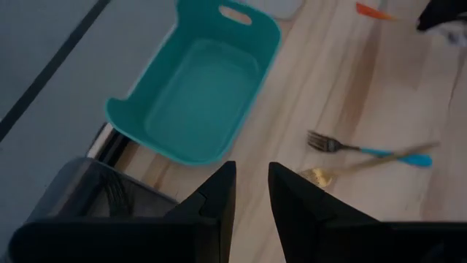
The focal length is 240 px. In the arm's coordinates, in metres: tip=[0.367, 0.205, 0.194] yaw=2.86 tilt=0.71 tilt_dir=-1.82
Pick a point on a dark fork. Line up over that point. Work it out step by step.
Dark fork: at (325, 143)
Spot straight below the gripper: (248, 205)
Error right in the image: about 0.105 m
Error up in the image: about 0.080 m
Image right, in the arm's axes = (cos(yaw), sin(yaw)) = (cos(2.86), sin(2.86)) = (-0.961, 0.278)
Image up, in the arm's axes = (-sin(yaw), cos(yaw)) = (-0.278, -0.961)
Move = error right * image right + error up * image up = 0.105 * (-0.961, 0.278) + 0.080 * (-0.278, -0.961) = (-0.123, -0.048) m
New position = tip + move = (0.367, 0.205) + (-0.123, -0.048) = (0.244, 0.157) m
Distance to move = sqrt((-0.123)^2 + (-0.048)^2) = 0.132 m
Lined up already (within 0.02 m)? 0.132 >= 0.02, so no
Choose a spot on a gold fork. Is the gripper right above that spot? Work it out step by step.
Gold fork: at (319, 175)
Spot straight below the gripper: (248, 205)
Error right in the image: about 0.094 m
Error up in the image: about 0.038 m
Image right, in the arm's axes = (cos(yaw), sin(yaw)) = (cos(2.86), sin(2.86)) = (-0.961, 0.278)
Image up, in the arm's axes = (-sin(yaw), cos(yaw)) = (-0.278, -0.961)
Move = error right * image right + error up * image up = 0.094 * (-0.961, 0.278) + 0.038 * (-0.278, -0.961) = (-0.101, -0.010) m
New position = tip + move = (0.367, 0.205) + (-0.101, -0.010) = (0.266, 0.195) m
Distance to move = sqrt((-0.101)^2 + (-0.010)^2) = 0.101 m
Lined up (within 0.02 m)? 0.101 >= 0.02, so no
